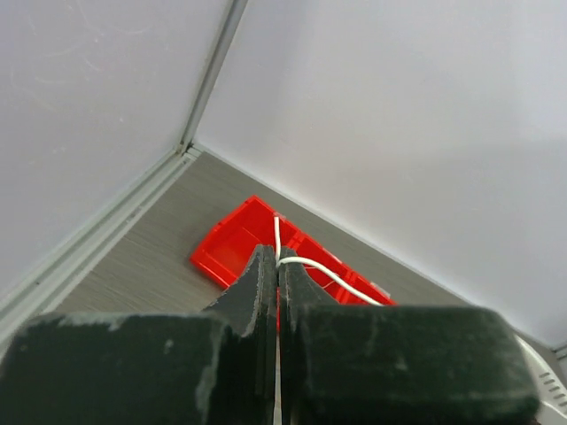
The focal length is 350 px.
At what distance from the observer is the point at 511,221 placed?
0.805 metres

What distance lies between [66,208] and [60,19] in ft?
0.898

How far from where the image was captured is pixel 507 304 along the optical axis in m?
0.940

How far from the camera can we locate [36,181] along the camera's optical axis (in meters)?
0.393

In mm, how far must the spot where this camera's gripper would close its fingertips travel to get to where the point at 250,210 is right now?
512

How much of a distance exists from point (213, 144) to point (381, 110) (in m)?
0.402

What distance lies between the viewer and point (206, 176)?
30.29 inches

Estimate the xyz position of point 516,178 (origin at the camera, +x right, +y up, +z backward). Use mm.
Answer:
(502, 78, -746)

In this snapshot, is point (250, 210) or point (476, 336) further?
point (250, 210)

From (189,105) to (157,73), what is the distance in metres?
0.228

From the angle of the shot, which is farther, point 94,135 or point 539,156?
point 539,156

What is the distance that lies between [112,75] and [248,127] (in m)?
0.412

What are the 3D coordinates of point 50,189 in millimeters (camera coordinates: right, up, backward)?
(-292, 31, -430)

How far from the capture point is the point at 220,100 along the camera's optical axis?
0.792 meters

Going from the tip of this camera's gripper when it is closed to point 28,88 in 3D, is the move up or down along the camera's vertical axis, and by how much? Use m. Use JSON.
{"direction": "up", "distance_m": 0.132}

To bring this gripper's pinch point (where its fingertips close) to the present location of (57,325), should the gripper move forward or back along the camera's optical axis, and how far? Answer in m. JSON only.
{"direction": "back", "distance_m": 0.116}

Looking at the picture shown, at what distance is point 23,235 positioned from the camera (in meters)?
0.426

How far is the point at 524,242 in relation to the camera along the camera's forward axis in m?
0.827

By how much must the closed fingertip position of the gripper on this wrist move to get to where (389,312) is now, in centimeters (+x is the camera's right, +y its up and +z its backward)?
(1.4, 0.8, 11.4)

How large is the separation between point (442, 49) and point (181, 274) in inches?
24.45

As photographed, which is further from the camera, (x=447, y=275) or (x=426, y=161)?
(x=447, y=275)

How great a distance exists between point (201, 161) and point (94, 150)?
33.0cm

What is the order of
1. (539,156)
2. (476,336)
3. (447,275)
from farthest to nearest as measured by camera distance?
(447,275)
(539,156)
(476,336)

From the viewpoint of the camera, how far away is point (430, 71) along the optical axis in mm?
668

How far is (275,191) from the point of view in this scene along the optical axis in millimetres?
858

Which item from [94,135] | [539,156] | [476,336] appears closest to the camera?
[476,336]

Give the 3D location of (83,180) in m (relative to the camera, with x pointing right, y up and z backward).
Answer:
(-0.287, 0.049, -0.494)
